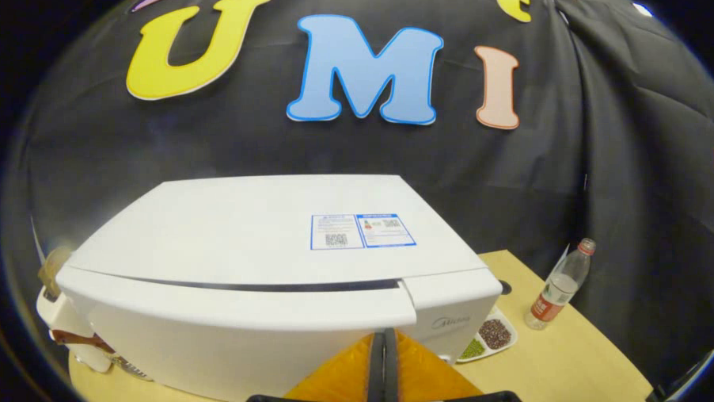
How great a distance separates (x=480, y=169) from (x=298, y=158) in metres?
0.47

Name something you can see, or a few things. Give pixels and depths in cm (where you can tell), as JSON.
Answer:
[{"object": "clear plastic bottle", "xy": [560, 285]}, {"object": "food tray", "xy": [488, 337], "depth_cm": 35.4}, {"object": "pale wooden table", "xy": [571, 377]}, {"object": "microwave oven", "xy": [270, 281], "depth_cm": 15.6}, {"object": "brown strap", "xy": [66, 337]}]

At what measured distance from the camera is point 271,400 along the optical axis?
2.30 inches

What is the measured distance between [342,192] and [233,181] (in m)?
0.17

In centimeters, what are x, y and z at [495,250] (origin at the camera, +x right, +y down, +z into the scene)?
(44.4, 17.2, 70.7)

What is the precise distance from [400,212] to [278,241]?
132mm

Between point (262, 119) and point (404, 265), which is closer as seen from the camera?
point (404, 265)

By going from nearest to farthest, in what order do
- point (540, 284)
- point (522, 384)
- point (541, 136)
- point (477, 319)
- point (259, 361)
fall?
point (259, 361), point (477, 319), point (522, 384), point (540, 284), point (541, 136)

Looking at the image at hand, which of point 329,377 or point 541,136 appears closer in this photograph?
point 329,377

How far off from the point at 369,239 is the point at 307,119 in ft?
1.27

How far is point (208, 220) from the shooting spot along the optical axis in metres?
0.23

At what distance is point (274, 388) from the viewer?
163 mm

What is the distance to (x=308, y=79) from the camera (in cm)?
46.4

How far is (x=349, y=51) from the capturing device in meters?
0.46

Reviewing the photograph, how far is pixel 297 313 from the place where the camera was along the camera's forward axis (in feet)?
0.43

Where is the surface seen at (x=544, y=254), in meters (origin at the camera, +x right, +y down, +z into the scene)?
(0.693, 0.209, 0.727)

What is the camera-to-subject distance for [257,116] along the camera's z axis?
0.47m

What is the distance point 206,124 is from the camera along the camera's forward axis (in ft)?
1.46
